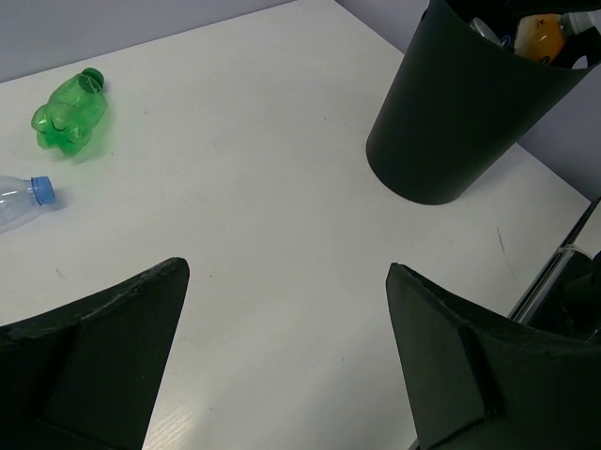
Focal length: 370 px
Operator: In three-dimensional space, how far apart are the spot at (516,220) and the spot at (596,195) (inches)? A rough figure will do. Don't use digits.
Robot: Nine inches.
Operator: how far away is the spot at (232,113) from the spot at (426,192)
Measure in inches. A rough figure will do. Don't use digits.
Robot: Thirteen inches.
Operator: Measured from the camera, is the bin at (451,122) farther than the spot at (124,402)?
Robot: Yes.
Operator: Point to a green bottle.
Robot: (68,113)
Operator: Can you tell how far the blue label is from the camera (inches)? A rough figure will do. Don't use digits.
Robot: Can't see any blue label.
